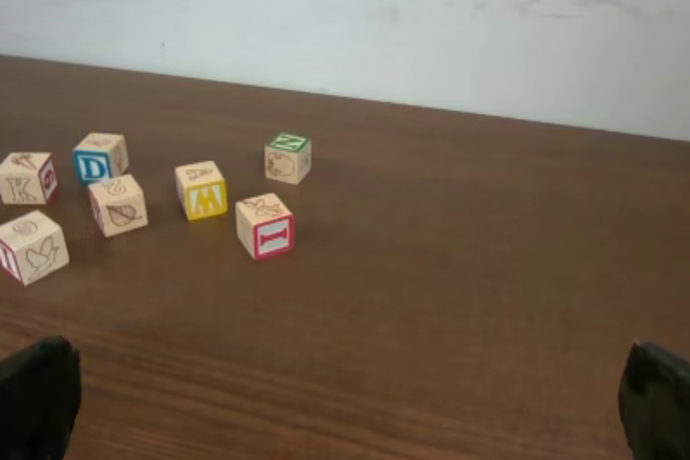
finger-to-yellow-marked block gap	33.3 centimetres
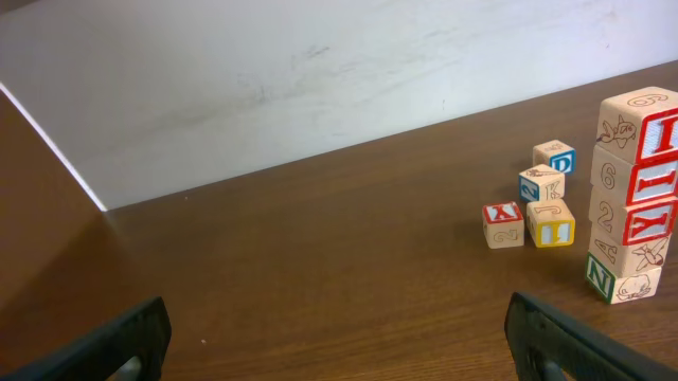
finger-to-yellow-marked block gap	27.3 centimetres
